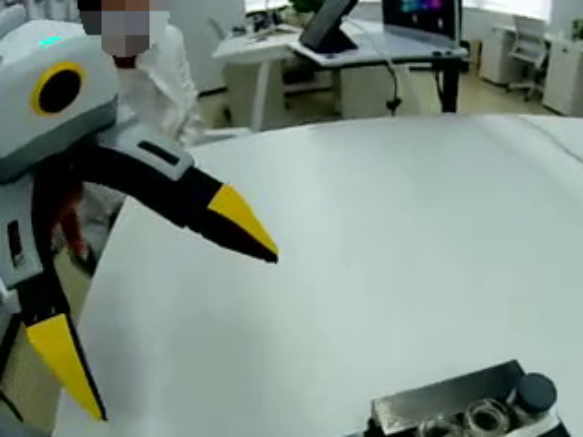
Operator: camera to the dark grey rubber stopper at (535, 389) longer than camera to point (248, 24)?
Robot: nope
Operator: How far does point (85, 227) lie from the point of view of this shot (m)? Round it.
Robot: approx. 0.82 meters
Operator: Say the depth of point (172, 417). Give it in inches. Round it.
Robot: approx. 8 inches
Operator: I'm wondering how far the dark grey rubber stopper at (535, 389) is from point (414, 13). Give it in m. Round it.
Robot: approx. 0.78 meters
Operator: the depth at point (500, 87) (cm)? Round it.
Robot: approx. 379 centimeters
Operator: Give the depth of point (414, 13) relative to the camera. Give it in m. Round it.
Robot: approx. 0.71 meters
